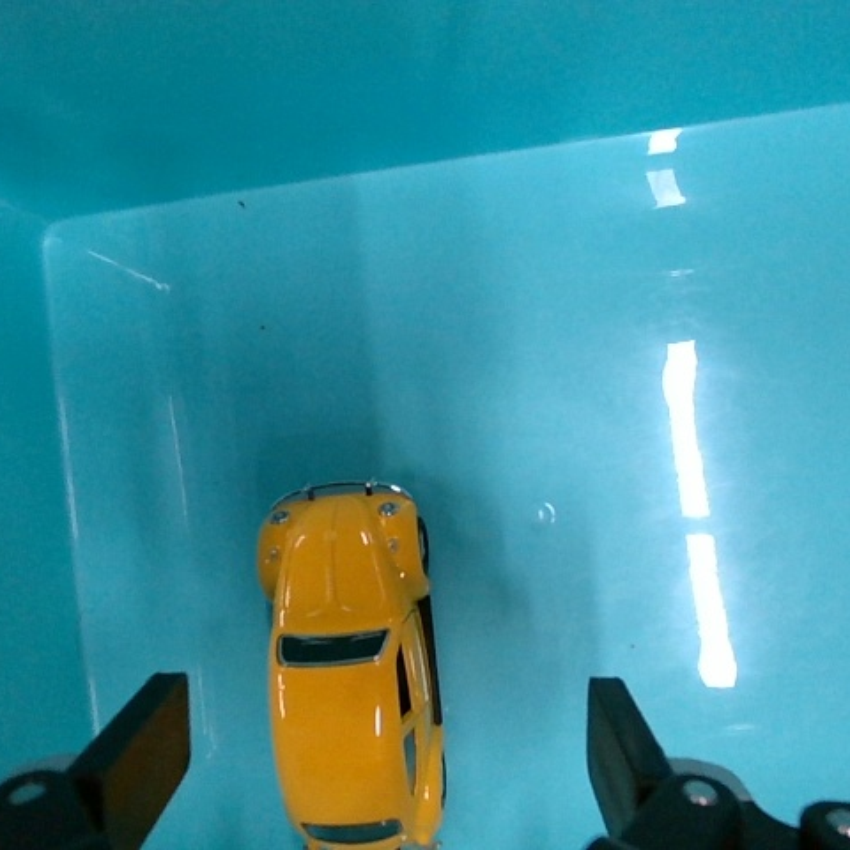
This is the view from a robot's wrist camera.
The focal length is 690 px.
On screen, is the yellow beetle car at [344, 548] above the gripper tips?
yes

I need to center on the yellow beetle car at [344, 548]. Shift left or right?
left

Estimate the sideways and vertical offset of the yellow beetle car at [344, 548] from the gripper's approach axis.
left 0.012m, up 0.032m

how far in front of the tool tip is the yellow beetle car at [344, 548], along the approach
roughly 0.013m

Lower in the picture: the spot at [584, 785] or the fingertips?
the spot at [584, 785]

